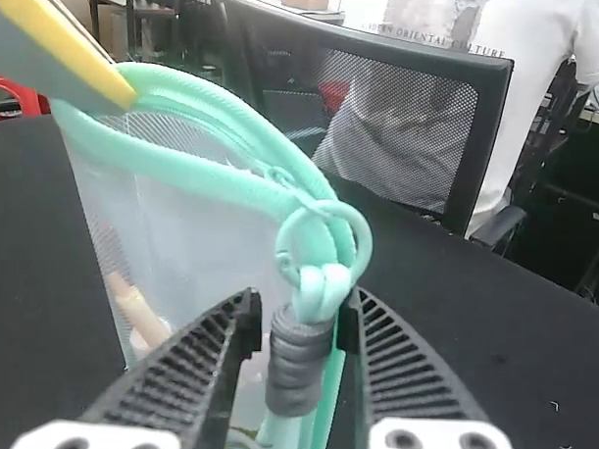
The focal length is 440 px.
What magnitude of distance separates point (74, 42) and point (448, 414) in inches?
5.07

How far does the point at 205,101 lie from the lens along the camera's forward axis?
0.469ft

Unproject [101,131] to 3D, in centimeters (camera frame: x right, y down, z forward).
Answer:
(-6.0, -2.8, 13.5)

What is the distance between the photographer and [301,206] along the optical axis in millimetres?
129

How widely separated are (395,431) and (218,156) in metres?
0.104

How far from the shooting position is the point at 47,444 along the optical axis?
0.070 m

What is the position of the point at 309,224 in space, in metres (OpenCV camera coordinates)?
(0.003, 0.000, 0.129)

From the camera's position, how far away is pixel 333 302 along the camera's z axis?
120mm

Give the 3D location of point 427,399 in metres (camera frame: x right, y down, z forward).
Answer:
(0.024, 0.033, 0.085)

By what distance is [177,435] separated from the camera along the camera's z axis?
78mm

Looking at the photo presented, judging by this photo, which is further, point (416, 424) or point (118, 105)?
point (118, 105)

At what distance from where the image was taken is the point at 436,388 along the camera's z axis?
88 mm

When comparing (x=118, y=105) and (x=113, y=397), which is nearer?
(x=113, y=397)

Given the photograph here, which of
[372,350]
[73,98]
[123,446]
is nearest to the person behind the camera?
[123,446]

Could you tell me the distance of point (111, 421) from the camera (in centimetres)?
7.9

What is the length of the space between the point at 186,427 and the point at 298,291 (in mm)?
51

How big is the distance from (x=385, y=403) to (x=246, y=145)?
8.8cm

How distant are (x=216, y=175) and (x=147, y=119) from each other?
3.7cm

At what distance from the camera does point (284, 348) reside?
0.404ft

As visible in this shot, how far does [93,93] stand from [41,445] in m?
0.098

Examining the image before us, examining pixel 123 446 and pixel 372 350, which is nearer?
pixel 123 446

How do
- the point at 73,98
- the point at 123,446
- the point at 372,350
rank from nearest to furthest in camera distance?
the point at 123,446
the point at 372,350
the point at 73,98

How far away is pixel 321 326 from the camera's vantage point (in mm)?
124
